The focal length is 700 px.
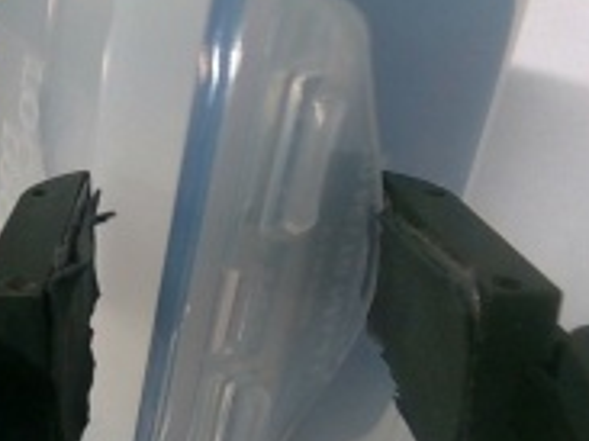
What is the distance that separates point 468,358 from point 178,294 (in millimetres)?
33

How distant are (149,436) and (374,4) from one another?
64mm

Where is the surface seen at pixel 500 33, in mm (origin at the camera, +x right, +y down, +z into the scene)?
(32, -30, 119)

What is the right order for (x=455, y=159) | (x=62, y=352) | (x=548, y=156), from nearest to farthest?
1. (x=62, y=352)
2. (x=455, y=159)
3. (x=548, y=156)

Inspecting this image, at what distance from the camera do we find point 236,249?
86 millimetres

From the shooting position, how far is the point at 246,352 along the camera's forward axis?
94 millimetres

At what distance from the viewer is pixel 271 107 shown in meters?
0.08

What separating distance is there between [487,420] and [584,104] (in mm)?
98

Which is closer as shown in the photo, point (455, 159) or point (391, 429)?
point (455, 159)

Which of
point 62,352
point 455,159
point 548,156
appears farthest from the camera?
point 548,156

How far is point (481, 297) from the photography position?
0.246ft

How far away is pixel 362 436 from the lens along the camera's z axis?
155 millimetres

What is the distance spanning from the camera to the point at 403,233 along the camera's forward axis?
9.0 centimetres

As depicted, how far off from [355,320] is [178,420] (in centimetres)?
3.2

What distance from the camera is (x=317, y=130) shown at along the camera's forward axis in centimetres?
8.6

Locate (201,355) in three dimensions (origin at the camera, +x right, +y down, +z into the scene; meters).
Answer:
(-0.012, 0.017, 0.090)

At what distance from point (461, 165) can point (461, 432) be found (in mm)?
68

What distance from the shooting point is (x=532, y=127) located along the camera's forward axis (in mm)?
161

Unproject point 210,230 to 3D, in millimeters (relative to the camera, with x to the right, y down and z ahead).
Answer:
(-10, 1, 83)

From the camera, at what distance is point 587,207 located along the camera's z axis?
15.0 cm

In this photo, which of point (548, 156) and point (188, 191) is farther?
point (548, 156)

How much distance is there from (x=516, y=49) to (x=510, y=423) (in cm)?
11.1
